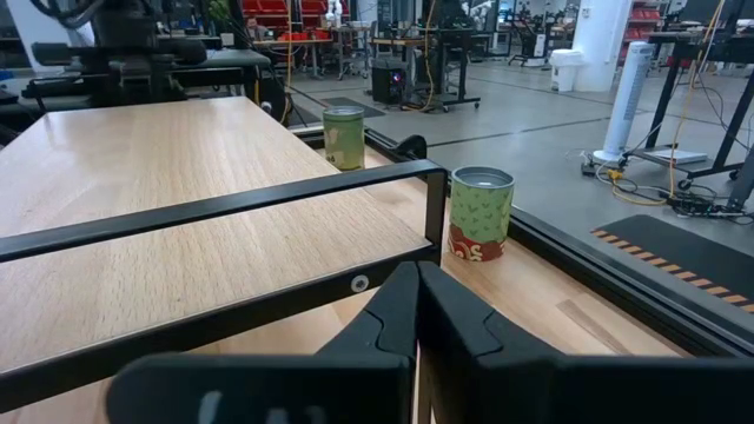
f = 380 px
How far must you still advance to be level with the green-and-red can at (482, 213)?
About 26.3 cm
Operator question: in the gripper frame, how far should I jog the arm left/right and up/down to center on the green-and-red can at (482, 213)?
Right 8.7 cm and down 7.7 cm
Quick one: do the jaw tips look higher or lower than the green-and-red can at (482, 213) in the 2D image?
Lower
